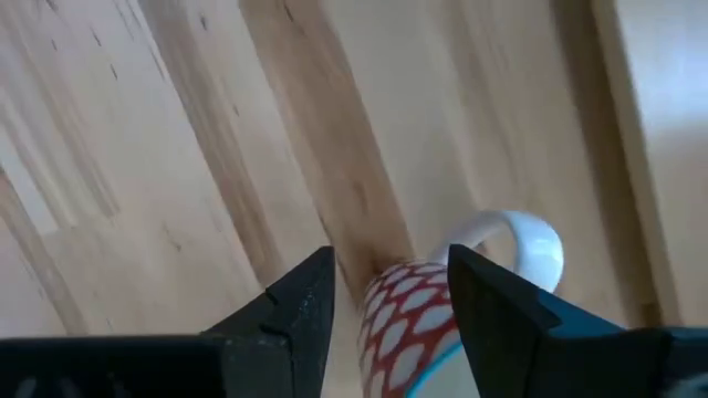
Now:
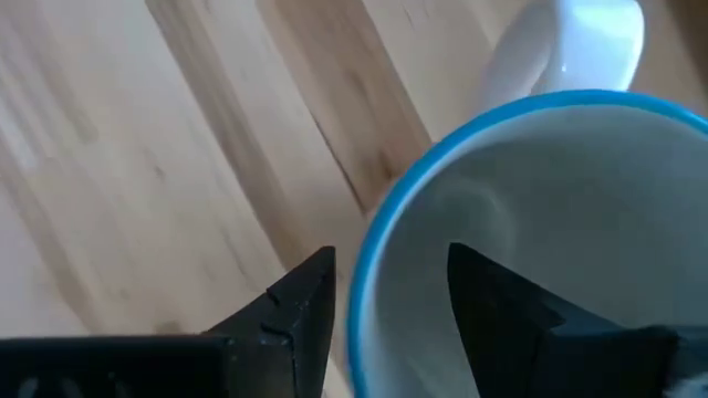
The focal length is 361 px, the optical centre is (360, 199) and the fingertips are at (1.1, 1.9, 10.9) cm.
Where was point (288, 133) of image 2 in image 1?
[295, 223]
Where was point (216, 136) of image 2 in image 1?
[232, 221]
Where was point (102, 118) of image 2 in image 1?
[125, 195]
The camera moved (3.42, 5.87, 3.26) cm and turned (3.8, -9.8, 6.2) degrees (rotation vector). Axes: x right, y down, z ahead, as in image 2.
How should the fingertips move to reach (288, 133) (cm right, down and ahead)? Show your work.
Same point in image 1: (295, 223)
Lens distortion: small
Corrected for the turn = (295, 223) rotated by (-3.8, 9.8, -6.2) degrees = (361, 250)
Shift in y = 250 − 133 = 117 px
Pixels from centre = 250 − 199 = 51 px
Depth = (focal length × move down − pixels from centre × move ahead) / shift = (361 × 5.87 − 51 × 3.26) / 117 = (2119.07 − 166.26) / 117 = 1952.81 / 117 = 16.7 cm
Right of the camera = (x − centre x) × depth / focal length = (288 − 360) × 16.7 / 361 = -3.3 cm
Down from the camera = (y − centre y) × depth / focal length = (133 − 199) × 16.7 / 361 = -3.1 cm
From the fingertips = (right, down, depth) − fingertips = (-3.3, -3.1, 16.7) − (1.1, 1.9, 10.9) = (-4.4, -5.0, 5.8) cm
Would the fingertips close on that exact spot? no
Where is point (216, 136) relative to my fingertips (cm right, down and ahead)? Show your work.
Same point in image 1: (232, 221)
Lens distortion: small
Corrected for the turn = (232, 221) rotated by (-3.8, 9.8, -6.2) degrees = (302, 254)
Shift in y = 254 − 136 = 118 px
Pixels from centre = 254 − 199 = 55 px
Depth = (focal length × move down − pixels from centre × move ahead) / shift = (361 × 5.87 − 55 × 3.26) / 118 = (2119.07 − 179.3) / 118 = 1939.77 / 118 = 16.4 cm
Right of the camera = (x − centre x) × depth / focal length = (216 − 360) × 16.4 / 361 = -6.5 cm
Down from the camera = (y − centre y) × depth / focal length = (136 − 199) × 16.4 / 361 = -2.9 cm
From the fingertips = (right, down, depth) − fingertips = (-6.5, -2.9, 16.4) − (1.1, 1.9, 10.9) = (-7.6, -4.8, 5.5) cm
Would the fingertips close on that exact spot? no
